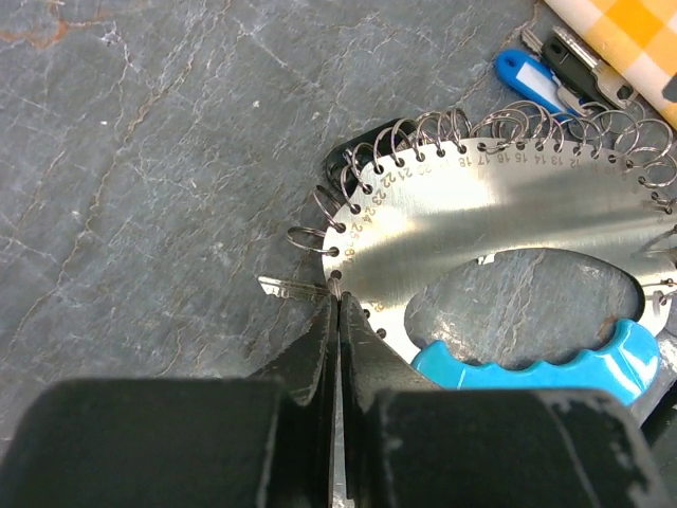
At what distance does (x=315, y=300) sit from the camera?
0.169 meters

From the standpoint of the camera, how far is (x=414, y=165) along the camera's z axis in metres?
0.177

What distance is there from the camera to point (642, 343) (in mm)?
179

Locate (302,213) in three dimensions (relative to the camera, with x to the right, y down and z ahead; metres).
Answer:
(-0.018, -0.018, 0.174)

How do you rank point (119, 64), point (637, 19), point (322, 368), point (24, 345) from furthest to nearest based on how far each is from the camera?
point (637, 19) > point (119, 64) > point (24, 345) > point (322, 368)

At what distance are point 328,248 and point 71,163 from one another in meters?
0.109

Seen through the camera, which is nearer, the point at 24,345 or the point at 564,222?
the point at 24,345

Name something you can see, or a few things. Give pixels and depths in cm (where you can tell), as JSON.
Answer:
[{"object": "blue-headed key", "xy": [534, 79], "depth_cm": 19.6}, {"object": "bare key blade", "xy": [277, 286], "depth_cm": 16.8}, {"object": "keyring", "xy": [497, 228]}, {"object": "cyan handle", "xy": [549, 368], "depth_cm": 17.1}]

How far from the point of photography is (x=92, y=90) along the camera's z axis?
0.171m

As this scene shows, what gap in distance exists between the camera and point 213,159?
0.569 ft

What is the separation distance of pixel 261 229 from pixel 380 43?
103 mm

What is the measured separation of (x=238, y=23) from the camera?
0.184m

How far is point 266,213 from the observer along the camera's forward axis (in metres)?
0.172

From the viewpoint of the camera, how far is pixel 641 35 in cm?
20.1

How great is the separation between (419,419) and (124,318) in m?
0.157

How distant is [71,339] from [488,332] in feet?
0.544

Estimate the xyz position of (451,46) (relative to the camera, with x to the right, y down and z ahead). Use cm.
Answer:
(5.1, -10.0, 19.7)

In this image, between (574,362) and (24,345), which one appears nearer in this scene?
(24,345)
